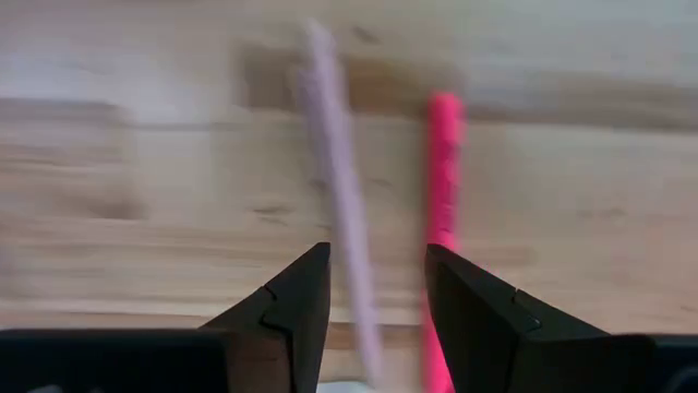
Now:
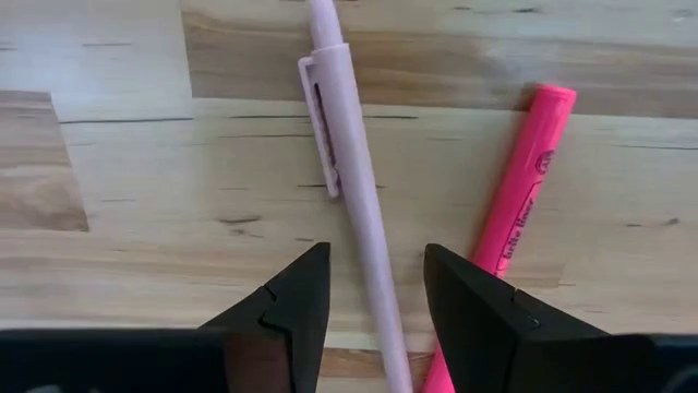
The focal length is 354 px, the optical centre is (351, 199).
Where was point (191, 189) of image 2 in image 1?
[228, 183]
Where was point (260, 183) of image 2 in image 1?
[285, 178]
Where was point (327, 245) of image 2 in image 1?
on the gripper
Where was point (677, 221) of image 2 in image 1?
[624, 206]
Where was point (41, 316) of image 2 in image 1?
[94, 295]
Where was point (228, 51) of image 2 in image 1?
[263, 72]
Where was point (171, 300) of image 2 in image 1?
[206, 280]
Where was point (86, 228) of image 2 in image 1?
[138, 217]
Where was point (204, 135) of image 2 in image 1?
[241, 139]
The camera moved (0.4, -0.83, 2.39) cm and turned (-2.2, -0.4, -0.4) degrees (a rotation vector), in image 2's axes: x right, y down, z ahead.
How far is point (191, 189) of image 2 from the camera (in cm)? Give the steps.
Match in image 1: (228, 183)
Lens distortion: small
With the camera's turn undone = (228, 183) rotated by (2.2, 0.4, 0.4) degrees = (231, 169)
Parallax in x = 231 - 191 = 40 px
Pixels from centre = 231 - 351 = -120 px
Depth = (focal length * move right - pixels from centre * move ahead) / parallax = (354 * 0.4 - (-120) * 2.39) / 40 = (141.6 - (-286.8)) / 40 = 428.4 / 40 = 10.7 cm
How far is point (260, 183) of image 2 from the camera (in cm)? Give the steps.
Match in image 1: (285, 178)
Lens distortion: small
With the camera's turn undone = (285, 178) rotated by (2.2, 0.4, 0.4) degrees = (288, 164)
Parallax in x = 288 - 260 = 28 px
Pixels from centre = 288 - 351 = -63 px
Depth = (focal length * move right - pixels from centre * move ahead) / parallax = (354 * 0.4 - (-63) * 2.39) / 28 = (141.6 - (-150.57)) / 28 = 292.17 / 28 = 10.4 cm
